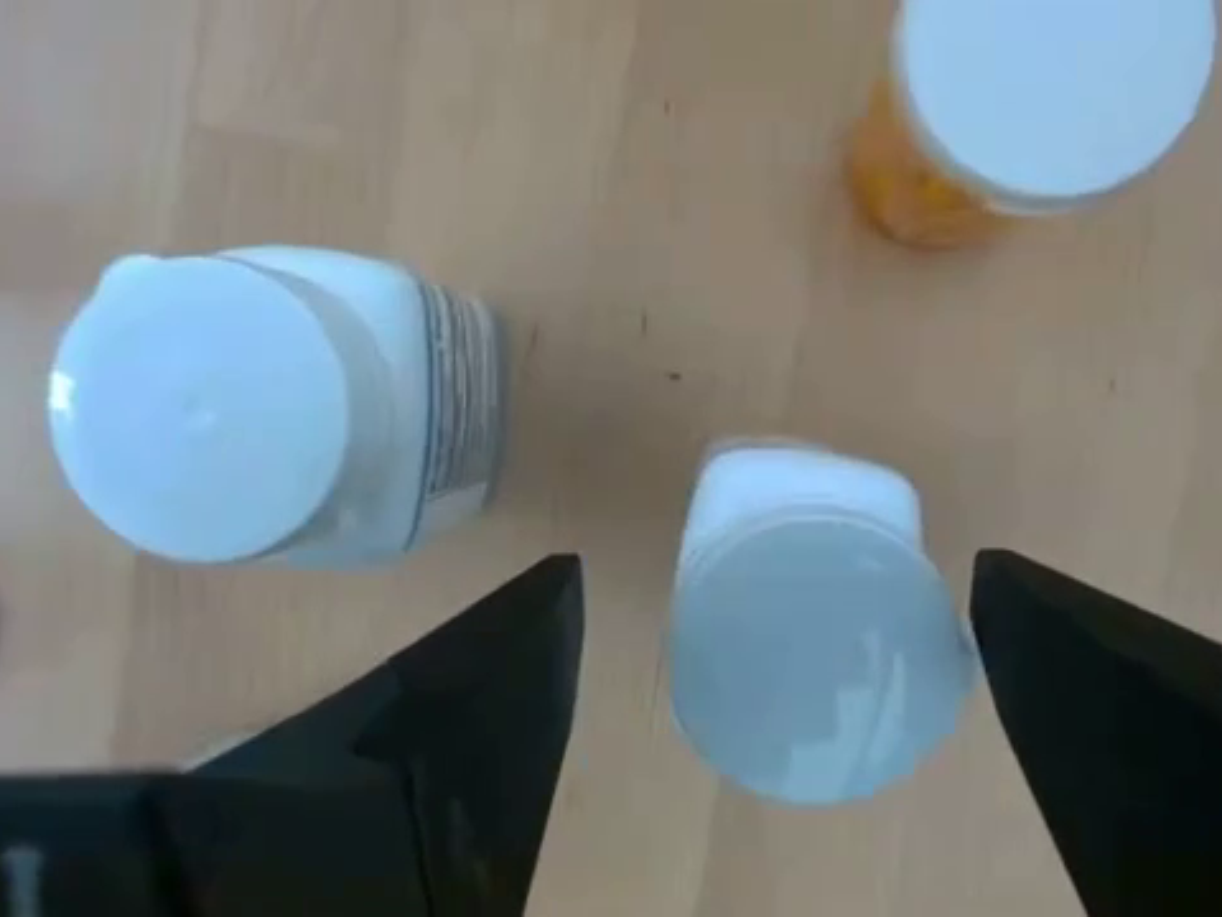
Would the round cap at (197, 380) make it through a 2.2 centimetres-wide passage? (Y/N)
N
